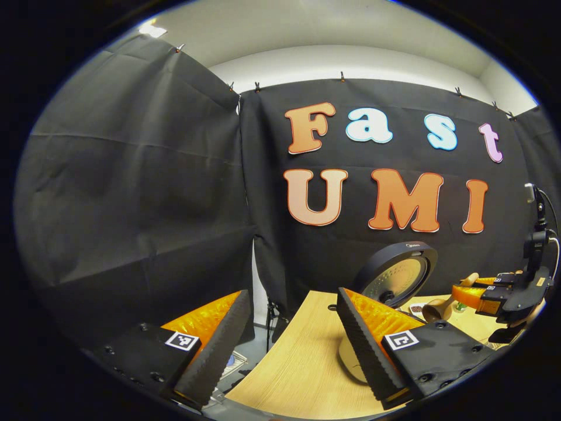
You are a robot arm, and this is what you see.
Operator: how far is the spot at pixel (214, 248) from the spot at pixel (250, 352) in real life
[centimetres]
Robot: about 104.8 centimetres
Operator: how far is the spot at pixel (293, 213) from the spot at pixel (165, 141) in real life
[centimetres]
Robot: about 73.8 centimetres
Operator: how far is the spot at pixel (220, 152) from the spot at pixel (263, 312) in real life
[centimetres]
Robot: about 124.6 centimetres
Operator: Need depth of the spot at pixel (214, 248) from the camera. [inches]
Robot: about 30.7 inches
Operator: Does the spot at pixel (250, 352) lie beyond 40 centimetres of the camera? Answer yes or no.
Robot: yes
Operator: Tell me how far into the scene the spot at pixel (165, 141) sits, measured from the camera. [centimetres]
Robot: about 55.3 centimetres
